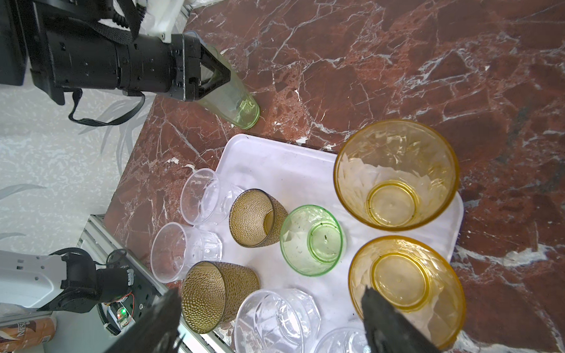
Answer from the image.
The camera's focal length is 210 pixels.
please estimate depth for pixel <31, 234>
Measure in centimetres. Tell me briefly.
Somewhere near 54.1 centimeters.
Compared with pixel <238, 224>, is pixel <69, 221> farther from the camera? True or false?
true
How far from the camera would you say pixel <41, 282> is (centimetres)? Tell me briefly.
About 31.2 centimeters.
